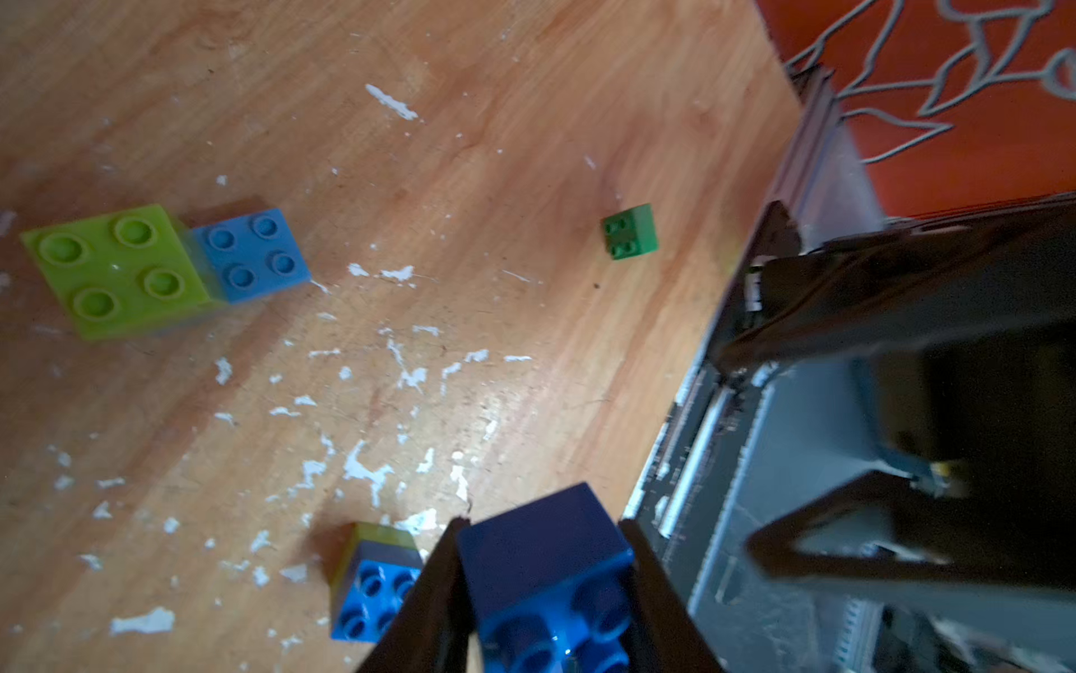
| width across the green brick at x=629, y=227 | 3.6 cm |
| the green brick at x=629, y=227 to the studded blue brick at x=248, y=246 straight line | 22.2 cm |
| closer: the studded blue brick at x=248, y=246 or the green brick at x=629, y=227 | the studded blue brick |
